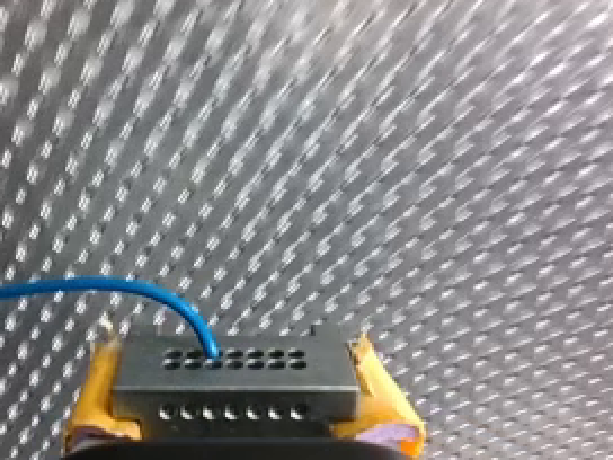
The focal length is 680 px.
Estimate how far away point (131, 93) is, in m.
0.325
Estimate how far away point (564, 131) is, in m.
0.365
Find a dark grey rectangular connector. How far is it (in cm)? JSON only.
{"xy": [278, 388], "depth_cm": 11.2}
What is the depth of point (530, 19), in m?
0.332
